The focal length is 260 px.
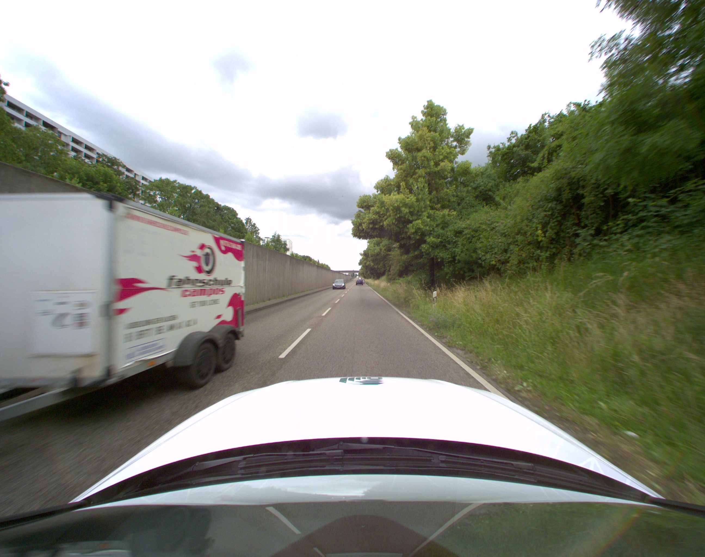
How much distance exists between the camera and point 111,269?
3447mm

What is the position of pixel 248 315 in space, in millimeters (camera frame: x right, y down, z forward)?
(-2455, 855, 5954)

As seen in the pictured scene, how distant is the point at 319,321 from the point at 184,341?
5.96 m

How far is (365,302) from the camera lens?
56.9 feet

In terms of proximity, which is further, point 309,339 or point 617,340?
point 309,339

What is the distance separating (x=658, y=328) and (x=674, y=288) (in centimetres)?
94

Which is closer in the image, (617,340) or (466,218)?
(617,340)

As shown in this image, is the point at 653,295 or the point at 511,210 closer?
the point at 653,295

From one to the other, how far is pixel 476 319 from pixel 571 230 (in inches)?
194

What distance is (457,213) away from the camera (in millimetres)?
13930

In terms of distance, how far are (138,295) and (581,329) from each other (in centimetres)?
689

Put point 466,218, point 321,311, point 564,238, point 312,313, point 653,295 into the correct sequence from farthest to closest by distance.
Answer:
point 466,218
point 321,311
point 312,313
point 564,238
point 653,295

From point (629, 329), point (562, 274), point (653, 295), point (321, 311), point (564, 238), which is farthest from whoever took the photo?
point (321, 311)

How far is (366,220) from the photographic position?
567 inches

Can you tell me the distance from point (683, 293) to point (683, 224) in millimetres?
3361

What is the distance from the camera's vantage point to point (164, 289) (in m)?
3.40

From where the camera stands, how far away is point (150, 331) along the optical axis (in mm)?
3407

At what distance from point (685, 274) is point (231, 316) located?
7738mm

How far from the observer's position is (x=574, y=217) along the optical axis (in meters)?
7.91

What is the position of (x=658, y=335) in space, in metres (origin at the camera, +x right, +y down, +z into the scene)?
(3.99, 0.76, 3.49)

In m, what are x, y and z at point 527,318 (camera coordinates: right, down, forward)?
(3.60, 0.87, 5.58)

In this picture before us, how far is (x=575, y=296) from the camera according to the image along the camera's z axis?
17.7ft

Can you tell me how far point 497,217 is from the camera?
37.0 feet
